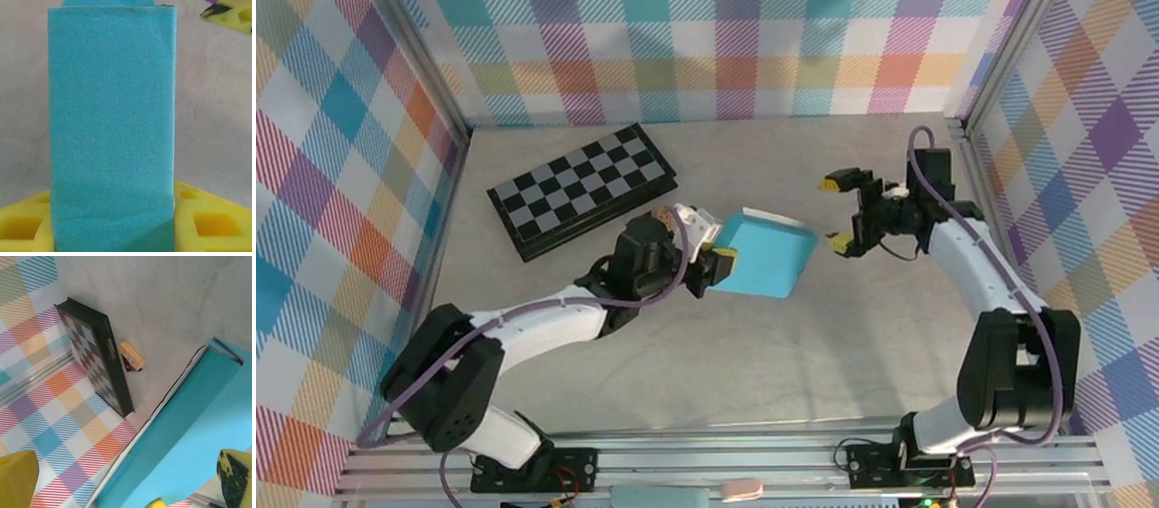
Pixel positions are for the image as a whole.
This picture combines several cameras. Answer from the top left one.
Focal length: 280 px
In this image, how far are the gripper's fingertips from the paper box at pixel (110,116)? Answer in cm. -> roughly 4.1 centimetres
